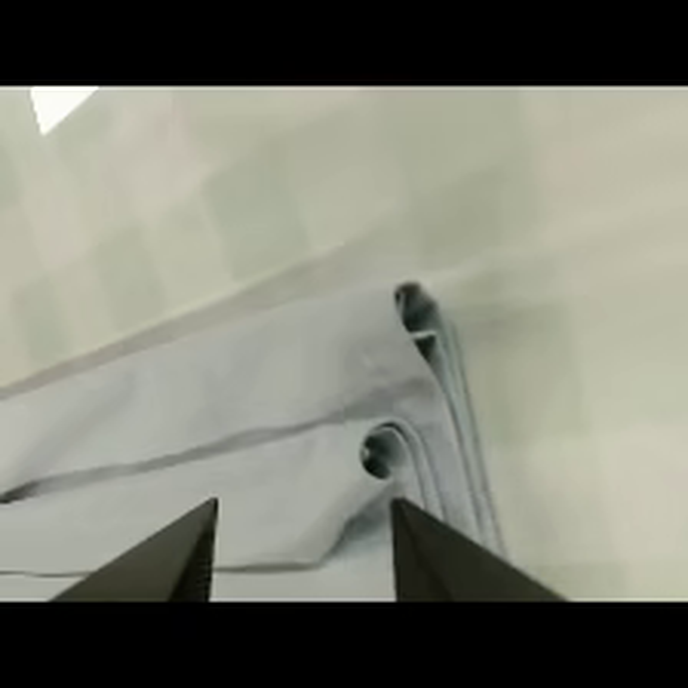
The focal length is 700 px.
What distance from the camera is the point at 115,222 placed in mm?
303

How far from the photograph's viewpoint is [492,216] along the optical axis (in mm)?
203

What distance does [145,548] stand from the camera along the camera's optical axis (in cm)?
15.5

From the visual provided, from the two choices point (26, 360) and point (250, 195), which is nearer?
point (250, 195)

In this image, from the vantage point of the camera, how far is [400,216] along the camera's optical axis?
220 millimetres

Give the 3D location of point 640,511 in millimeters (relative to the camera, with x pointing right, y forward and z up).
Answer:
(97, 200, -37)

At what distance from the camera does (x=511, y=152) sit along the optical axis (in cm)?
19.9

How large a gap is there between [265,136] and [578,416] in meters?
0.138

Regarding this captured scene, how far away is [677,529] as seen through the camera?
0.639 feet

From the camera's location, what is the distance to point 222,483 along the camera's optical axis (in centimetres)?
29.1

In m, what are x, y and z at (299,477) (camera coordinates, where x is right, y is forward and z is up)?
(0.000, 0.266, -0.036)

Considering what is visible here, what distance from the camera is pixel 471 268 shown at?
0.213 meters

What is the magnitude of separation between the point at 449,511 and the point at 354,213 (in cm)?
10.3

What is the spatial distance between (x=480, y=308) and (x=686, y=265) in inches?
2.23

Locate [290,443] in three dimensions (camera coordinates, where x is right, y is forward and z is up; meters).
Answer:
(-0.003, 0.267, -0.023)

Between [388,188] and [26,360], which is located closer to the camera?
[388,188]

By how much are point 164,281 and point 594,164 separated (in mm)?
173

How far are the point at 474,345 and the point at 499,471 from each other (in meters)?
0.041

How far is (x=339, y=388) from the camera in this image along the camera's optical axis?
0.246m

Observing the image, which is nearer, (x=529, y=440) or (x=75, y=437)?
(x=529, y=440)

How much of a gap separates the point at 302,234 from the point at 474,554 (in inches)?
5.30
